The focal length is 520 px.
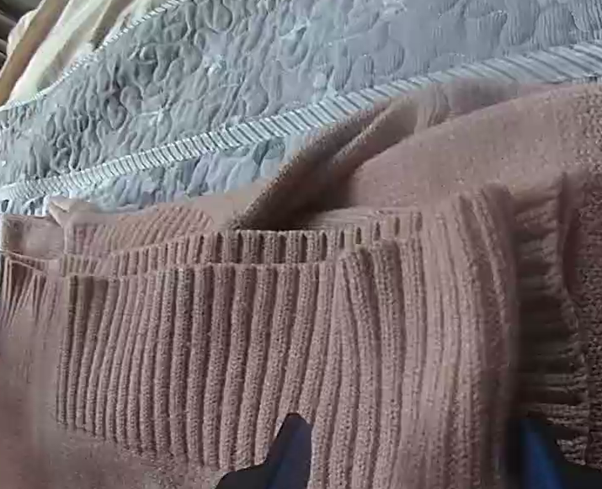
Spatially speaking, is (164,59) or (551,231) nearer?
(551,231)

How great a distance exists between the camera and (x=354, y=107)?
24.5 centimetres

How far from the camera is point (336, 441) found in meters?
0.137

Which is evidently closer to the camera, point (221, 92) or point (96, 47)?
point (221, 92)

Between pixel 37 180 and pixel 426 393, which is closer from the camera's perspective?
pixel 426 393

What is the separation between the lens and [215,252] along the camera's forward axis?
0.189m

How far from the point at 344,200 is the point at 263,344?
0.062m

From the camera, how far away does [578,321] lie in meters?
0.105

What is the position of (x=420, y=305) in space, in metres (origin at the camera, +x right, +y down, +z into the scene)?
(0.030, 0.015, 0.126)

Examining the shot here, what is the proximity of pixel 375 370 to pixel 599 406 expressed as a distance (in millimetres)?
59

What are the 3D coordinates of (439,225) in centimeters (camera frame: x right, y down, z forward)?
(3.5, -0.5, 12.5)

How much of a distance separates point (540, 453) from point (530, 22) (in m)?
0.172

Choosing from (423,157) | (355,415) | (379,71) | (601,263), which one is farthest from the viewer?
(379,71)

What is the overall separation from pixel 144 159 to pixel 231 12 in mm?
128

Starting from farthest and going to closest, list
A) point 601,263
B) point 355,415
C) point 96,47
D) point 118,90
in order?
point 96,47, point 118,90, point 355,415, point 601,263

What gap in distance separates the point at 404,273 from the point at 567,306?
0.044 metres

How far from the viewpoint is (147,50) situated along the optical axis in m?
0.424

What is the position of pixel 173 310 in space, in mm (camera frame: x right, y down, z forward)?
(-49, 24, 190)

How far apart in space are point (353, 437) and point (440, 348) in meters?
0.038

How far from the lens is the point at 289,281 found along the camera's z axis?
16.6cm

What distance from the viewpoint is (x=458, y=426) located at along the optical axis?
106 mm

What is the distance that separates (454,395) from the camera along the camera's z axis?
0.356 feet

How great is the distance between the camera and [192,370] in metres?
0.182
